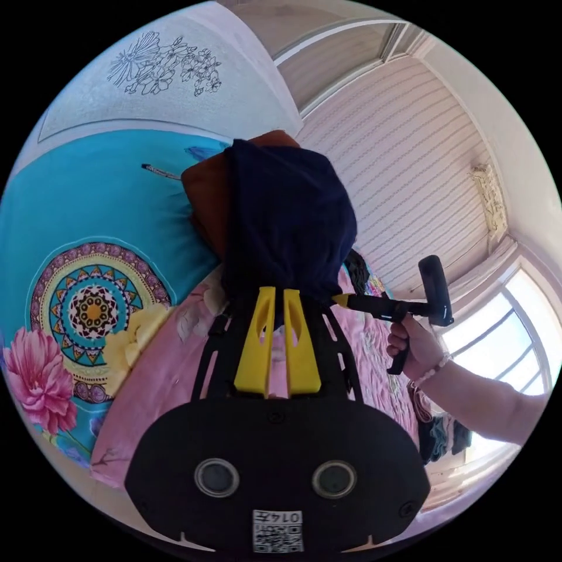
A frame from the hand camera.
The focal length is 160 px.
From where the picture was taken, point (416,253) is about 164.9 cm away.
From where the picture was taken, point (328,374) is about 6.5 cm away.
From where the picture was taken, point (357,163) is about 131.7 cm away.
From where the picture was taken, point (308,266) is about 22.5 cm away.
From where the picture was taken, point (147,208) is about 20.4 cm away.
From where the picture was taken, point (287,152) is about 23.1 cm away.
